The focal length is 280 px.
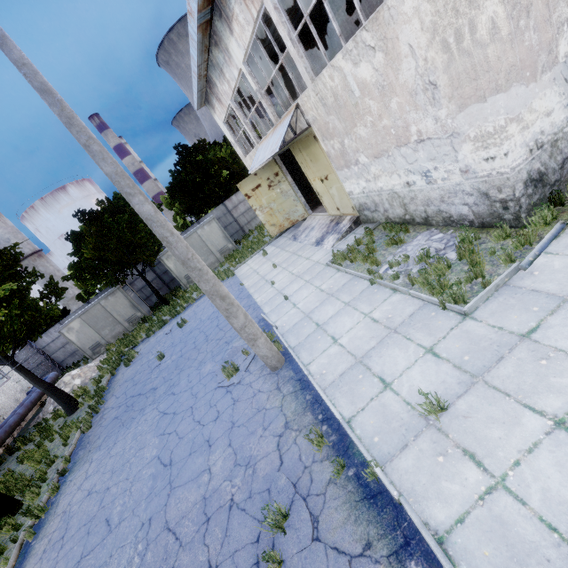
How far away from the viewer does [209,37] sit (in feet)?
42.8

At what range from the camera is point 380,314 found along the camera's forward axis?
6.84 meters

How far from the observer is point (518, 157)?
19.0 feet

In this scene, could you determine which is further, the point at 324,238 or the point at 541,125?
the point at 324,238

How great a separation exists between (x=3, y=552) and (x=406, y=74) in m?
16.2

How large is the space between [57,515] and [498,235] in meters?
13.6

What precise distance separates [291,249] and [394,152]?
7.99 meters

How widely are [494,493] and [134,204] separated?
7152mm

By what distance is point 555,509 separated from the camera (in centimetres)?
288

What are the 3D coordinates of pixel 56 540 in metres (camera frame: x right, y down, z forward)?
(-5.69, 6.42, 7.10)

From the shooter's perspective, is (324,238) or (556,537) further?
(324,238)

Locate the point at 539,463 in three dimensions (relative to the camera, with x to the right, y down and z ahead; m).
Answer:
(2.88, 2.03, 3.21)

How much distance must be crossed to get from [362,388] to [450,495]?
84.0 inches

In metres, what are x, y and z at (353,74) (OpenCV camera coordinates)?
(1.83, -5.48, 7.45)

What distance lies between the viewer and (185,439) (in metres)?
7.34

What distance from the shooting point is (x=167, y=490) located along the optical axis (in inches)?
247

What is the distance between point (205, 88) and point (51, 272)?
2516 inches

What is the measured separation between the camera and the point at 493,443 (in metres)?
3.60

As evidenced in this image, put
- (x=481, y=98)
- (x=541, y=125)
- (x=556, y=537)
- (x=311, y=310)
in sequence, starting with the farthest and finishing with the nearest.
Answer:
(x=311, y=310) > (x=541, y=125) > (x=481, y=98) > (x=556, y=537)

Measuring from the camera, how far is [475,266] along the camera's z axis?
5832mm

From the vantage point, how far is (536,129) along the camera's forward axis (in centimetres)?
575

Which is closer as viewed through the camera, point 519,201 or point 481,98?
point 481,98

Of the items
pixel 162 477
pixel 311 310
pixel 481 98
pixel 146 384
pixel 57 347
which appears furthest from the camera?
pixel 57 347
